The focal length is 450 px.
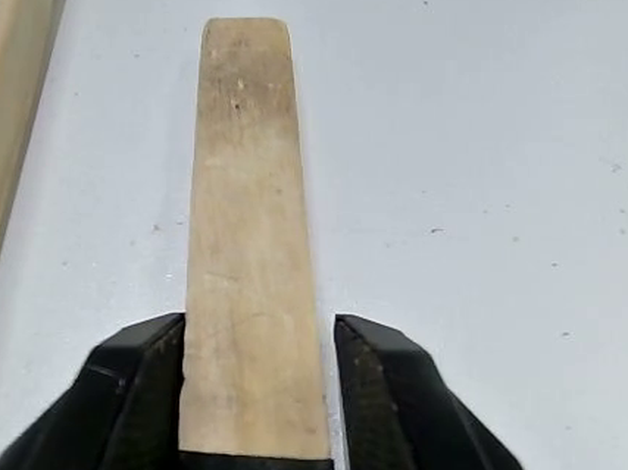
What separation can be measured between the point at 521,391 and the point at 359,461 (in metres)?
0.04

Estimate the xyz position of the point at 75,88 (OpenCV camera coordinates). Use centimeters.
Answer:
(-6.9, -4.2, 13.0)

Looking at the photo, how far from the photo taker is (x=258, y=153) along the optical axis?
11.4 centimetres

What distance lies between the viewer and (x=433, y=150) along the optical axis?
128 mm

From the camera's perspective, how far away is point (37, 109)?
12.7 centimetres

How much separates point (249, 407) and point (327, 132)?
7.8cm

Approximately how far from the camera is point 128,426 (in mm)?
59

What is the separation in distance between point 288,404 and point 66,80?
0.376ft

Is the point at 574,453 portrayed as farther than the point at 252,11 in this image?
No

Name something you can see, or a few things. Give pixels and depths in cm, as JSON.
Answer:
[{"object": "short loose crossbar", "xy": [247, 182], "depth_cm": 10.9}]

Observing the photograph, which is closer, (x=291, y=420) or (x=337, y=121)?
(x=291, y=420)

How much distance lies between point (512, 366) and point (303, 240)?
2.12 inches

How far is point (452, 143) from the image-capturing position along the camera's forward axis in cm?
13.0

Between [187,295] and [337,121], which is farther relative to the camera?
[337,121]

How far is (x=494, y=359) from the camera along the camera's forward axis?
0.331 feet

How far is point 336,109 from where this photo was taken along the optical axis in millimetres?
131

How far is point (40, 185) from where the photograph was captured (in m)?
0.11

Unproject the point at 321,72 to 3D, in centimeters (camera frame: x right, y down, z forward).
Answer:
(0.2, -4.6, 13.7)
